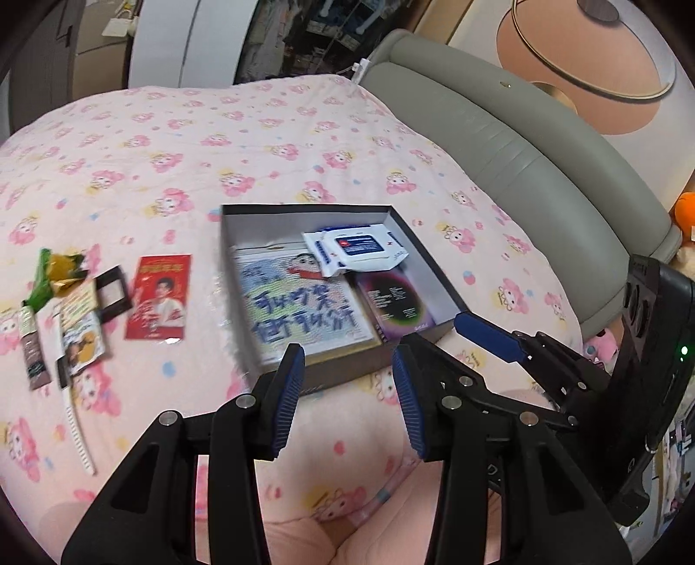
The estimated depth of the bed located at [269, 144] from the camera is 64.3 centimeters.
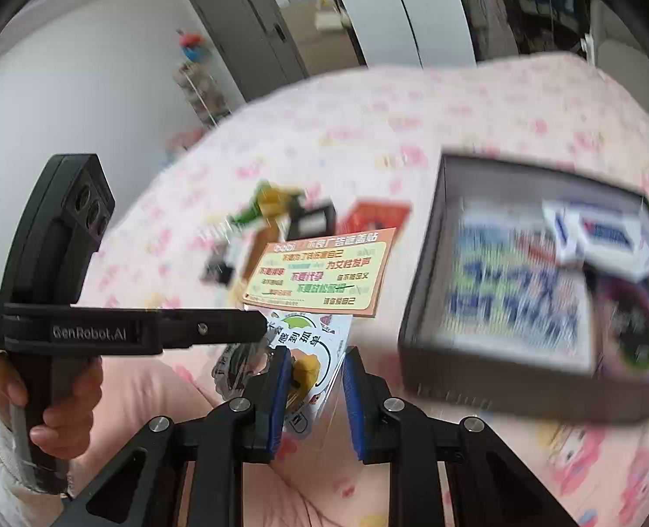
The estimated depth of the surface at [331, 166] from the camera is 48.7 centimeters.
